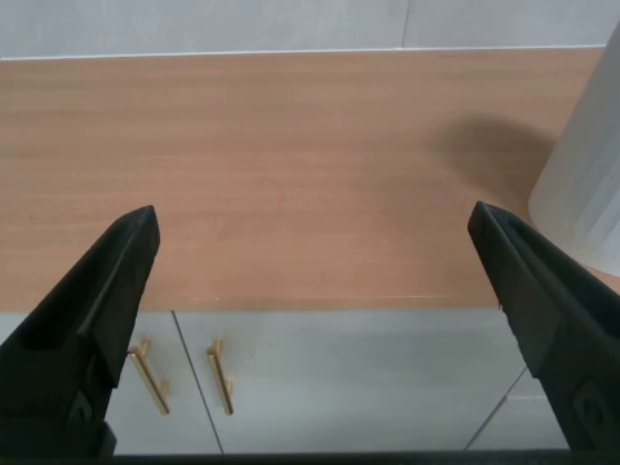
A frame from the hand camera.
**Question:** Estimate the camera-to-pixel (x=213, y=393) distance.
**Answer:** Approximately 21.4 inches

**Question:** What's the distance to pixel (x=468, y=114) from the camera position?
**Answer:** Approximately 26.3 inches

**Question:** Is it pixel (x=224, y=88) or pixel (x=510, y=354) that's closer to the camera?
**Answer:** Pixel (x=510, y=354)

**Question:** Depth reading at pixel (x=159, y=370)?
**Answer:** Approximately 19.1 inches

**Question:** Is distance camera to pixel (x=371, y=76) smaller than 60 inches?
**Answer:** Yes

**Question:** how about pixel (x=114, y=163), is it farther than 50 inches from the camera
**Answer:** No

